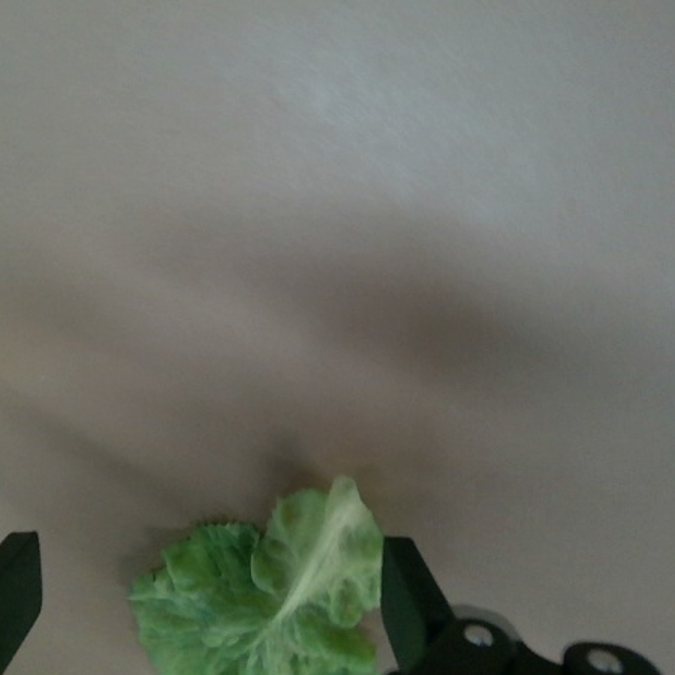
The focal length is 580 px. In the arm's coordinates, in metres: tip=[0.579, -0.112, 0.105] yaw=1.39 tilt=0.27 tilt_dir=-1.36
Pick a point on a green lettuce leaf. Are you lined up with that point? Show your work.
Green lettuce leaf: at (248, 612)
Going straight down, the gripper lands at: (286, 419)
Gap right in the picture ≈ -0.016 m
Gap up in the picture ≈ -0.092 m
Picture right, in the arm's axes = (cos(yaw), sin(yaw)) = (cos(1.39), sin(1.39)) = (0.180, 0.984)
Picture up, in the arm's axes = (-sin(yaw), cos(yaw)) = (-0.984, 0.180)
Move = gap right * picture right + gap up * picture up = -0.016 * (0.180, 0.984) + (-0.092) * (-0.984, 0.180) = (0.088, -0.032) m
Target = tip + move = (0.579, -0.112) + (0.088, -0.032) = (0.667, -0.144) m
Length of the move = sqrt(0.088^2 + (-0.032)^2) = 0.094 m
Lined up (within 0.02 m)? 0.094 >= 0.02, so no
